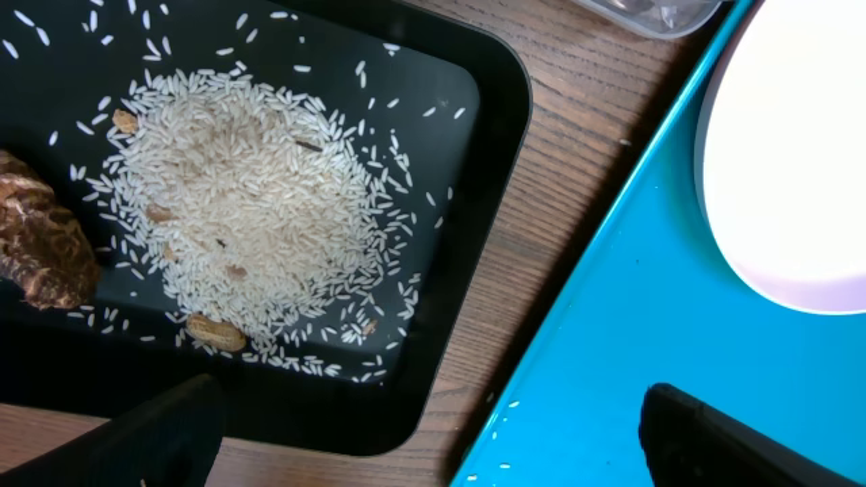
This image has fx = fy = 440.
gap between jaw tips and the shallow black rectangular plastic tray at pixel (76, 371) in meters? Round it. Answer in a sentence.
The shallow black rectangular plastic tray is located 0.19 m from the end effector's fingertips.
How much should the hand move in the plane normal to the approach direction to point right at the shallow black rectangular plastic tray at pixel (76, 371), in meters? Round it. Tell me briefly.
It's 0.16 m left and 0.07 m down.
